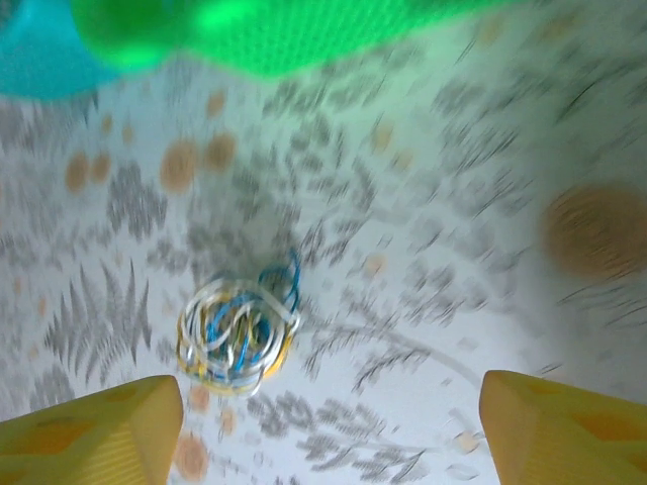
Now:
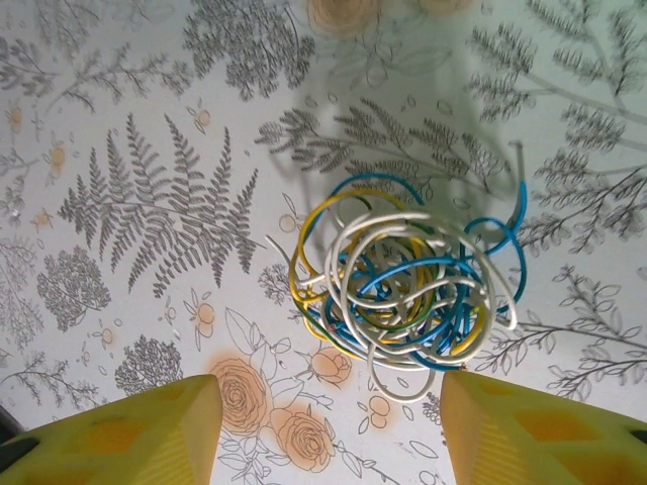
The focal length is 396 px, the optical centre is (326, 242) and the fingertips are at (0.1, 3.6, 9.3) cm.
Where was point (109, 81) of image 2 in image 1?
[69, 248]
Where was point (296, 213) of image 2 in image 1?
[170, 302]
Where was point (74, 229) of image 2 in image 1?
[52, 353]
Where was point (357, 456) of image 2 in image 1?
[220, 458]
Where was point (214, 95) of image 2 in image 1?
[123, 242]
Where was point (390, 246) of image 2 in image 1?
[213, 306]
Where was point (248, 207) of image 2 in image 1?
[145, 307]
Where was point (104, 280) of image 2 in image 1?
[71, 383]
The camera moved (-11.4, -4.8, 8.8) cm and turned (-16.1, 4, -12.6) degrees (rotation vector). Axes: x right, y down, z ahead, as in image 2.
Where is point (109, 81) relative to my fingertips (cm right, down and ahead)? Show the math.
In image 1: (69, 248)
Lens distortion: small
Without the rotation = (69, 248) rotated by (16.1, -4, 12.6) degrees = (29, 65)
Disparity in x = 29 − 109 = -80 px
Pixels from centre = 29 − 326 = -297 px
Depth = (focal length × move right − pixels from centre × move ahead) ÷ disparity = (396 × (-11.4) − (-297) × 8.8) ÷ (-80) = (-4514.4 − (-2613.6)) ÷ (-80) = -1900.8 ÷ (-80) = 23.8 cm
Right of the camera ≈ -13.2 cm
Down from the camera ≈ -9.8 cm
Offset = (right, down, depth) − fingertips = (-13.2, -9.8, 23.8) − (0.1, 3.6, 9.3) = (-13.3, -13.4, 14.5) cm
Between the fingers? no
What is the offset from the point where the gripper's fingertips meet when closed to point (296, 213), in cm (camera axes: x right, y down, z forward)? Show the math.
In image 1: (170, 302)
Lens distortion: small
Without the rotation = (170, 302) rotated by (16.1, -4, 12.6) degrees = (138, 151)
Disparity in x = 138 − 296 = -158 px
Pixels from centre = 138 − 326 = -188 px
Depth = (focal length × move right − pixels from centre × move ahead) ÷ disparity = (396 × (-11.4) − (-188) × 8.8) ÷ (-158) = (-4514.4 − (-1654.4)) ÷ (-158) = -2860 ÷ (-158) = 18.1 cm
Right of the camera = (x − centre x) × depth ÷ focal length = (296 − 326) × 18.1 ÷ 396 = -1.4 cm
Down from the camera = (y − centre y) × depth ÷ focal length = (213 − 242) × 18.1 ÷ 396 = -1.3 cm
Offset = (right, down, depth) − fingertips = (-1.4, -1.3, 18.1) − (0.1, 3.6, 9.3) = (-1.5, -4.9, 8.8) cm
Between the fingers? no
